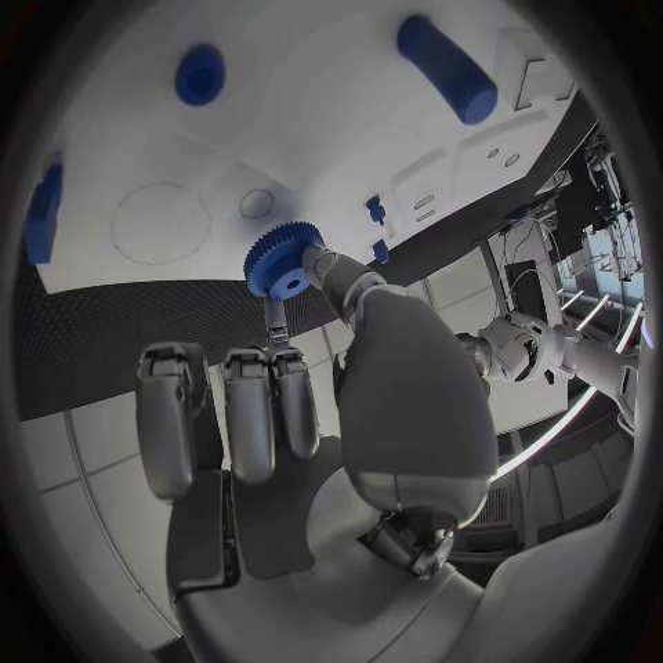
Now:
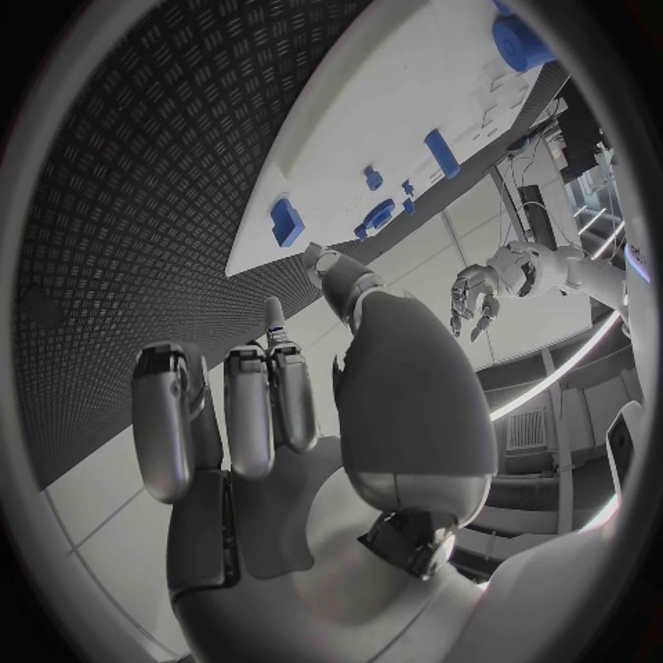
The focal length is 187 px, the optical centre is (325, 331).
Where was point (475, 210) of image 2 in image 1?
[458, 284]
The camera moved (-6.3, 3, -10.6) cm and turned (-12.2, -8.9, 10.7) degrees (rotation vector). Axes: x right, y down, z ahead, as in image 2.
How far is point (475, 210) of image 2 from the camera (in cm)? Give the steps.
Match in image 1: (458, 284)
Lens distortion: too large to triangulate
Depth by eye ≈ 101.6 cm
